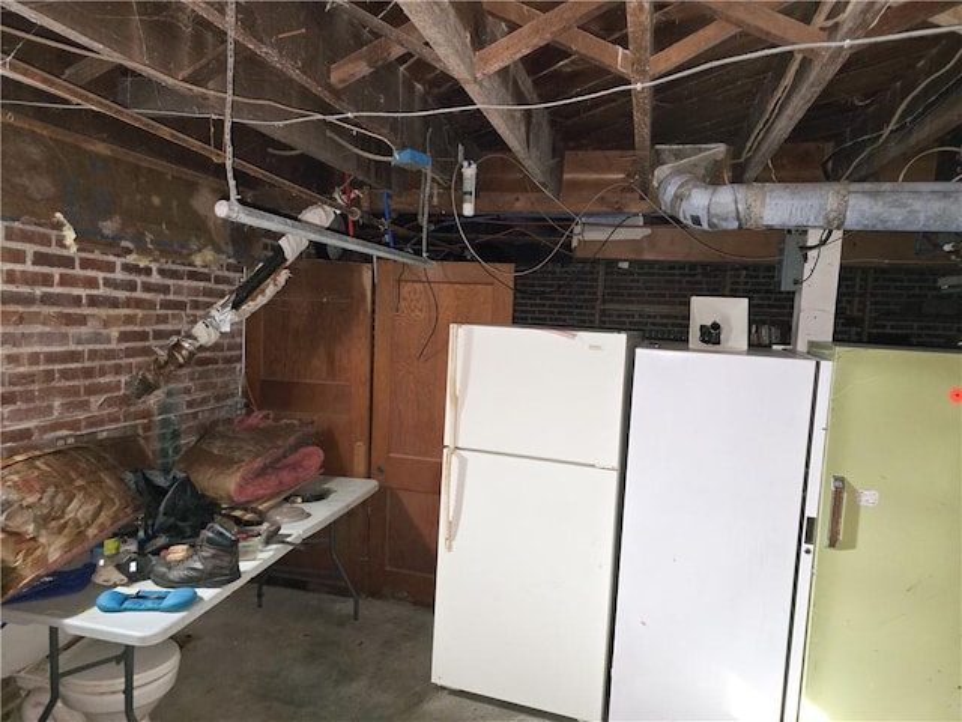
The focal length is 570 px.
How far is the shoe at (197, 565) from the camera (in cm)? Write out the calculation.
Edges: (158, 585), (234, 533)
Actual size across the view: about 34.1 cm
Size in pixels = sqrt((234 - 158)^2 + (585 - 533)^2) = 92 px
Depth = focal length * actual size / size in pixels = 570 * 34.1 / 92 = 211.3 cm
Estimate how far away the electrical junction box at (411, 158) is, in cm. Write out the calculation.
Edges: (392, 156), (431, 162)
Actual size across the view: about 16.3 cm
Size in pixels = sqrt((431 - 392)^2 + (162 - 156)^2) = 39 px
Depth = focal length * actual size / size in pixels = 570 * 16.3 / 39 = 238.2 cm
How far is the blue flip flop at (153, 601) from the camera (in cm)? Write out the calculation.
Edges: (95, 601), (197, 600)
Actual size across the view: about 34.5 cm
Size in pixels = sqrt((197 - 95)^2 + (601 - 600)^2) = 102 px
Depth = focal length * actual size / size in pixels = 570 * 34.5 / 102 = 192.8 cm
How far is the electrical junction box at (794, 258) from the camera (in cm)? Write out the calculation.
Edges: (796, 231), (789, 292)
Actual size across the view: about 29.3 cm
Size in pixels = sqrt((796 - 789)^2 + (292 - 231)^2) = 61 px
Depth = focal length * actual size / size in pixels = 570 * 29.3 / 61 = 273.8 cm
